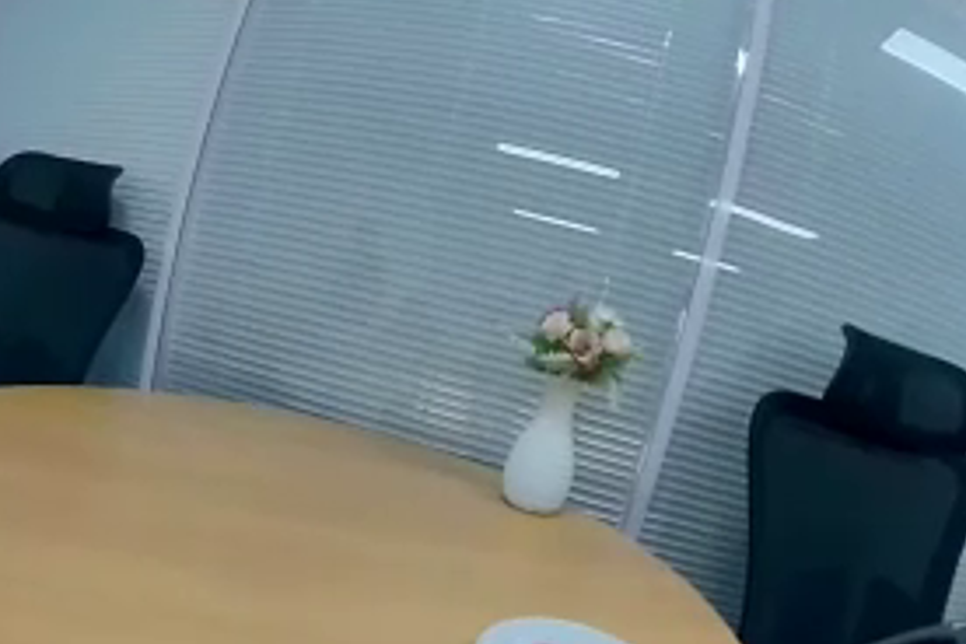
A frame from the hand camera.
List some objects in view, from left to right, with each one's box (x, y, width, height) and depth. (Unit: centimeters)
1. white vase: [500, 378, 81, 136], 73.7 cm
2. flower bouquet: [504, 301, 133, 213], 68.5 cm

